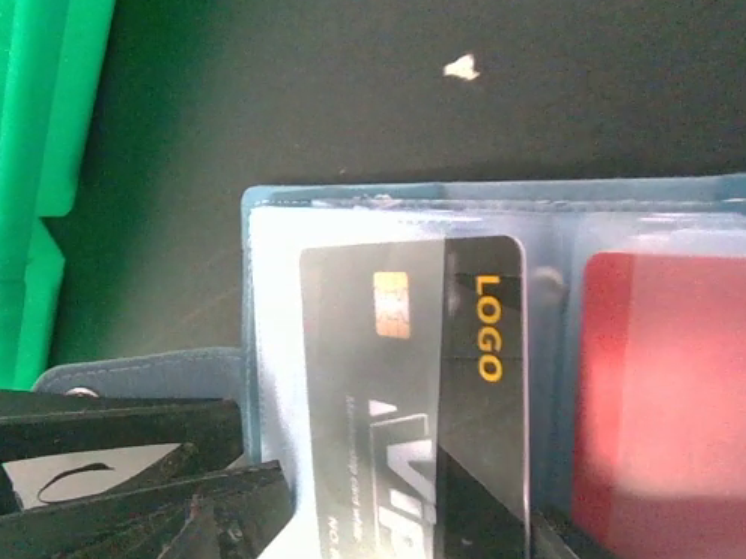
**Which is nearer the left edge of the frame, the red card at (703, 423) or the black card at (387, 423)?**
The black card

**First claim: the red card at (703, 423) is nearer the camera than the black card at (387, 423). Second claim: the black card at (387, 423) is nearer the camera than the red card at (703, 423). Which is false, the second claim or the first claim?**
The second claim

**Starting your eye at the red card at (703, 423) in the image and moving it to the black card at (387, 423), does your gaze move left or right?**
Left

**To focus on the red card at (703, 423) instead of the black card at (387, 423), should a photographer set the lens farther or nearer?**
Nearer

